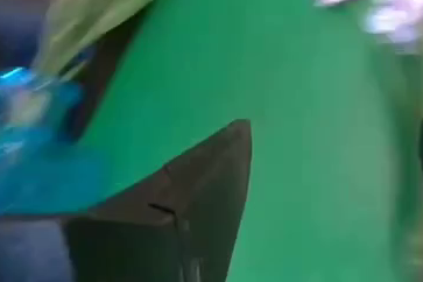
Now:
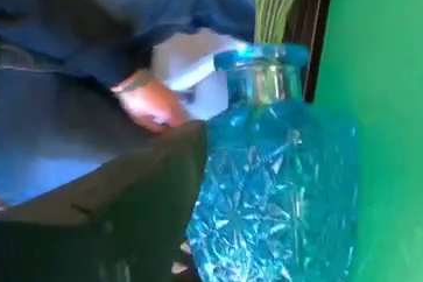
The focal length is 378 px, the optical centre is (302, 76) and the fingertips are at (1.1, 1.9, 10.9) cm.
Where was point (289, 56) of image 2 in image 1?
[61, 92]
